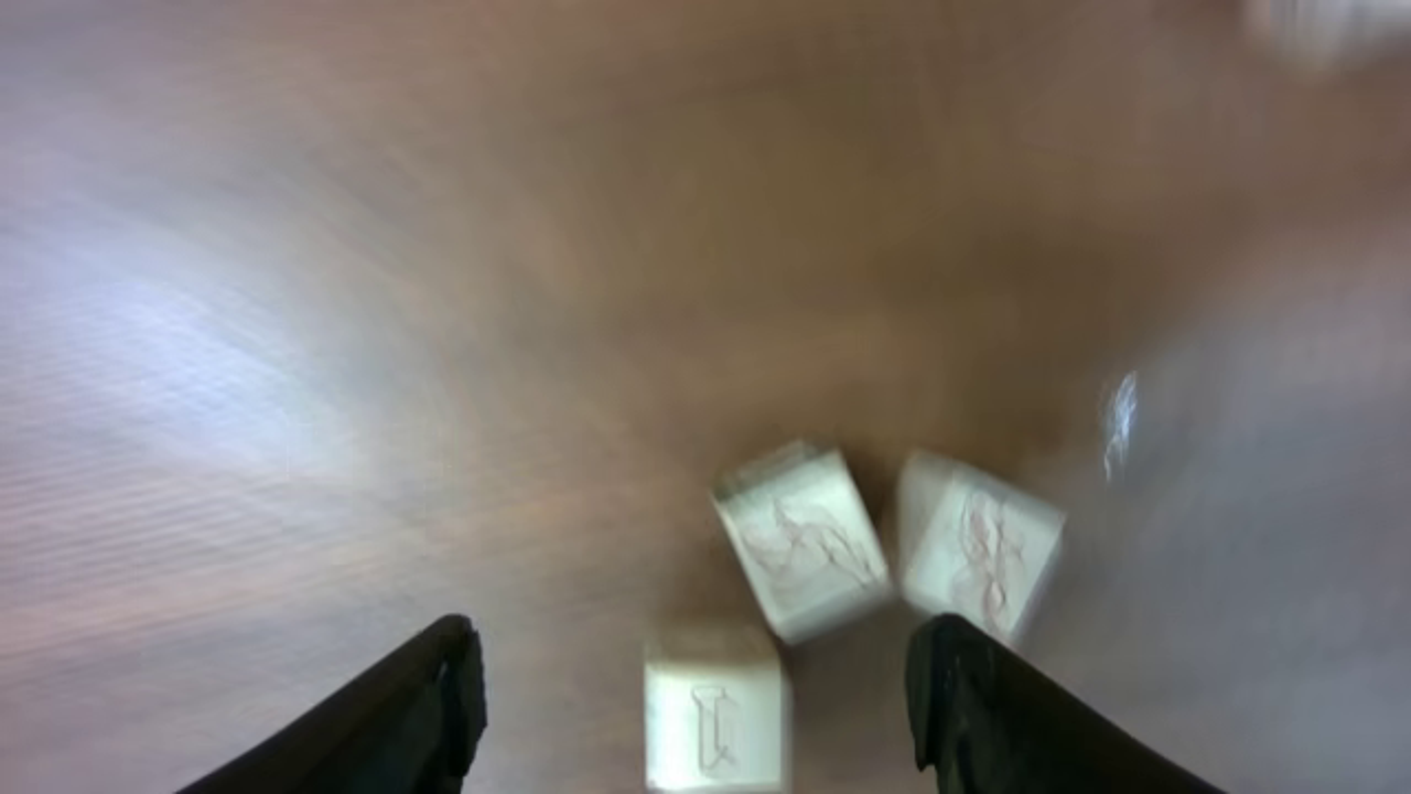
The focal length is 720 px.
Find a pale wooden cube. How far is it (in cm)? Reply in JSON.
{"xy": [790, 508], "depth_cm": 16.2}
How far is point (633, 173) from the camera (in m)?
0.188
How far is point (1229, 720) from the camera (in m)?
0.206
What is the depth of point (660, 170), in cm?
18.8
